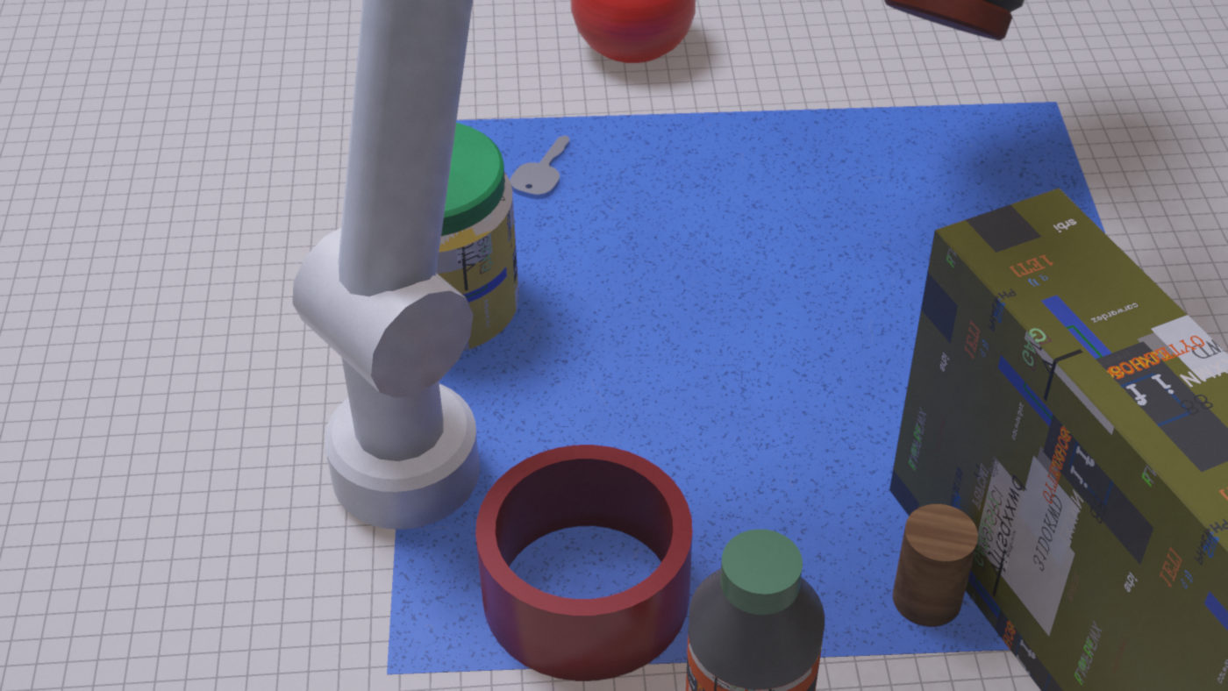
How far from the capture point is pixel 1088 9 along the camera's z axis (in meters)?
1.067

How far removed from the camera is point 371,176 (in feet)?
2.164

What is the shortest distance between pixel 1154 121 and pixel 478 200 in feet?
1.417

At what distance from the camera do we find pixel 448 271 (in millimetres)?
807

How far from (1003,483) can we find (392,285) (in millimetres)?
263

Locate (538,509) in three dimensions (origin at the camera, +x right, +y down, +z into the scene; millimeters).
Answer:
(-34, 74, 757)

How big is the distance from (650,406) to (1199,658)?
0.312m

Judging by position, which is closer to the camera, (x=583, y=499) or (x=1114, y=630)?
(x=1114, y=630)

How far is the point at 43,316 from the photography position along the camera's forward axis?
0.877 m

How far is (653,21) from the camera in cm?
98.4

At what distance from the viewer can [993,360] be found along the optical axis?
66.3 cm

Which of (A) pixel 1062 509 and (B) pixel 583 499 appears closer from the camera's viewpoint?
(A) pixel 1062 509

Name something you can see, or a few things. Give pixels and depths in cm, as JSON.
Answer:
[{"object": "key", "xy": [539, 174], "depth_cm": 94.9}]

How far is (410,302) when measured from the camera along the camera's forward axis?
2.245ft

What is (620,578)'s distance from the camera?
2.480ft

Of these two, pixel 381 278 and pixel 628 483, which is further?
pixel 628 483

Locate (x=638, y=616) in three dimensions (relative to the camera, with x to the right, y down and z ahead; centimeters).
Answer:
(1.0, 11.2, 69.4)

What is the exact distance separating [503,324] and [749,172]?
0.188 metres
